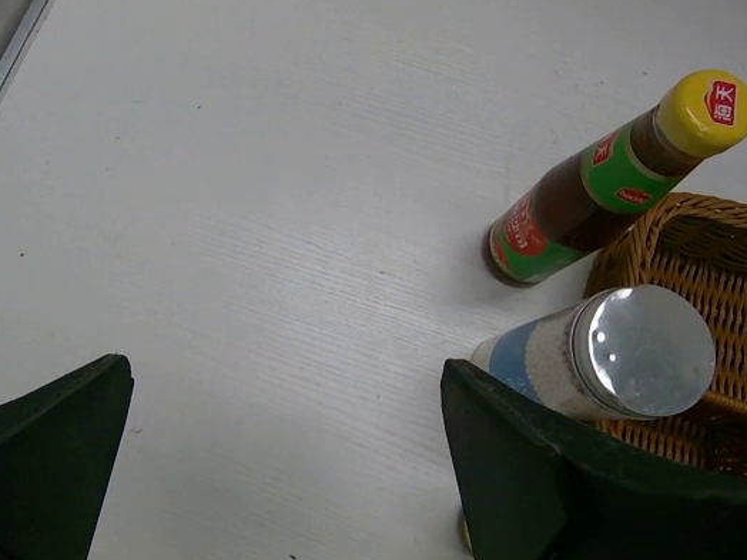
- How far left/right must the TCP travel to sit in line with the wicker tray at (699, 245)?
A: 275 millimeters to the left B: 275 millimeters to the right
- B
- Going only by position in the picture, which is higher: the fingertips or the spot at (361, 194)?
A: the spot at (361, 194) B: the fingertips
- A
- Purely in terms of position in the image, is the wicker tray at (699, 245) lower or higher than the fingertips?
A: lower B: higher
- B
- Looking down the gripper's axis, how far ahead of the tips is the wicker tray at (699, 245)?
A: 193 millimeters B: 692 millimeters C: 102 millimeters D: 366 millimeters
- A
